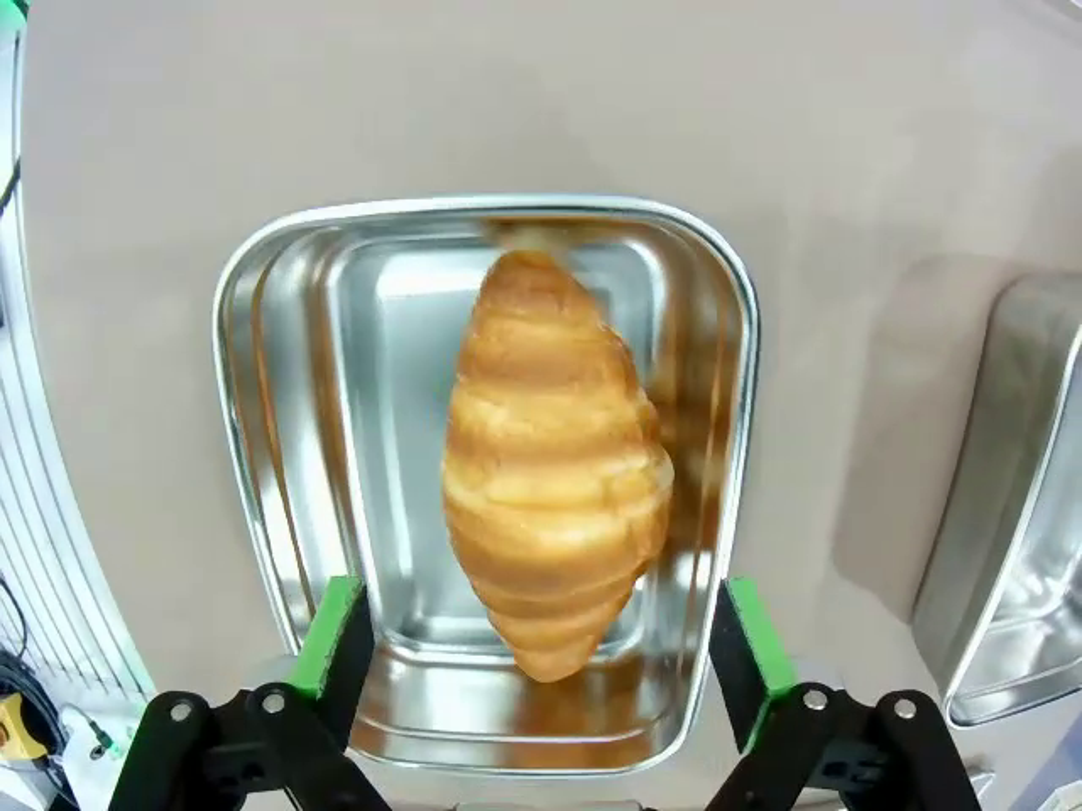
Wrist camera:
Find the distance between the croissant near (x=551, y=465) and the camera. Tell me briefly.
=> About 155 mm.
Would the croissant near (x=551, y=465) go between two walls 40 mm apart? Answer yes or no.
=> no
How far away does the steel container near (x=278, y=441) sit from the point where this was shot? Tell me briefly.
=> About 159 mm.
